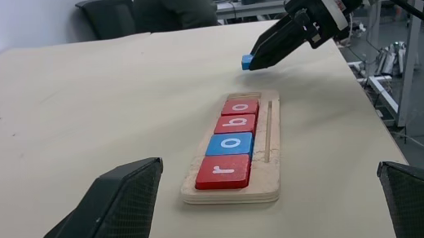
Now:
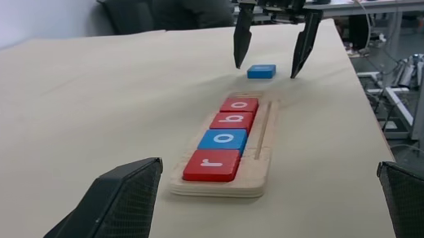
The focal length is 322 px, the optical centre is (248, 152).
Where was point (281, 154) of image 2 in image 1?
[288, 155]
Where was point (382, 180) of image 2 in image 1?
on the gripper
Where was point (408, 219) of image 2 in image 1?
on the gripper
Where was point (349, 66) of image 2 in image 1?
[341, 61]
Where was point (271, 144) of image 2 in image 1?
[277, 146]
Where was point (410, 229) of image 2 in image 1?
on the gripper
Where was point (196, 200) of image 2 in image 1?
[211, 209]
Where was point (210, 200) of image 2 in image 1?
[226, 207]
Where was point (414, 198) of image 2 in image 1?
on the gripper
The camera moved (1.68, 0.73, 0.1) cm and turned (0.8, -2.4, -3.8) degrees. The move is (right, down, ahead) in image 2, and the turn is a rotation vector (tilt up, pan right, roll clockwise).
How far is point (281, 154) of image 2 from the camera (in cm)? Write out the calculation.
In image 1: (288, 155)
Lens distortion: small
With the camera's turn undone = (288, 155) rotated by (-0.8, 2.4, 3.8) degrees = (301, 163)
Disparity in x = 301 − 281 = 20 px
Pixels from centre = 301 − 248 = 53 px
Depth = (focal length × move right − pixels from centre × move ahead) ÷ disparity = (322 × 1.68 − 53 × 0.1) ÷ 20 = (540.96 − 5.3) ÷ 20 = 535.66 ÷ 20 = 26.8 cm
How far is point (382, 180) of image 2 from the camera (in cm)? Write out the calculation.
In image 1: it moves with the camera, so can't triangulate
Depth by eye ≈ 10.3 cm
